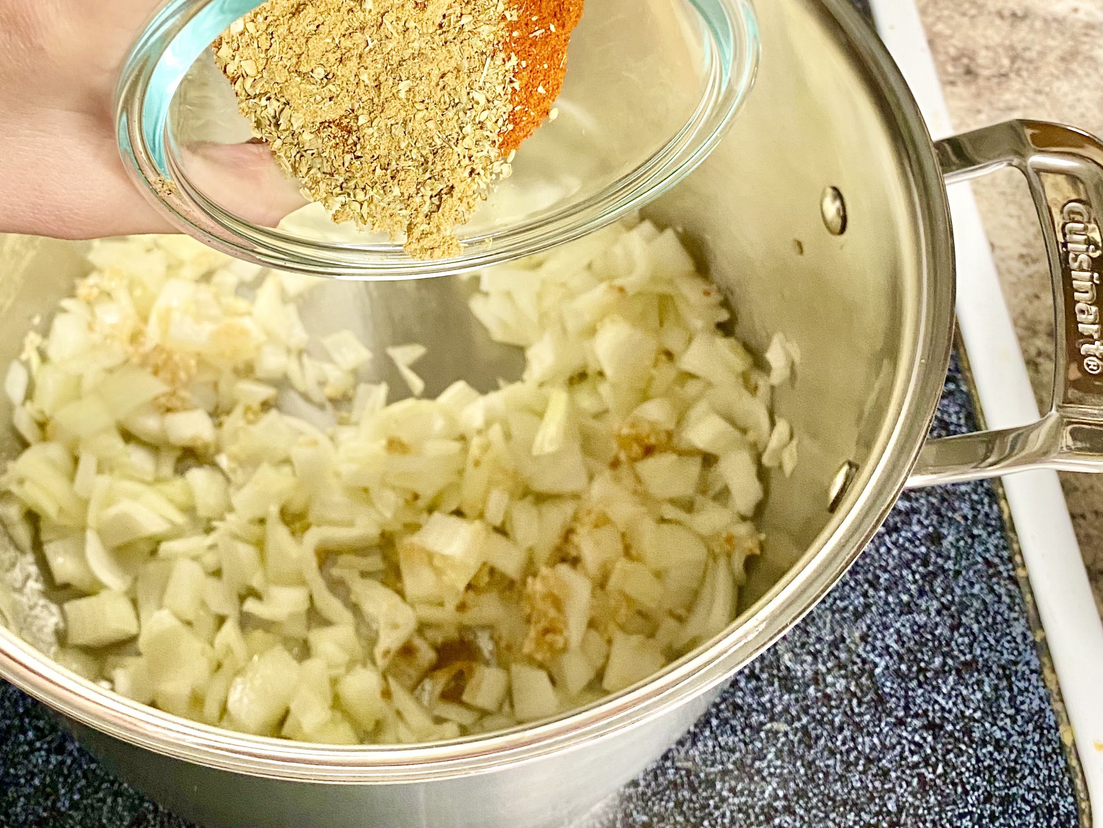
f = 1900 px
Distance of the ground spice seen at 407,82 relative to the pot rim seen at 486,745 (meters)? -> 0.126 meters
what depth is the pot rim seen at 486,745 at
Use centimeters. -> 35.2 centimeters
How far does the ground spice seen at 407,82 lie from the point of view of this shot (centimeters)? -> 36.9 centimeters
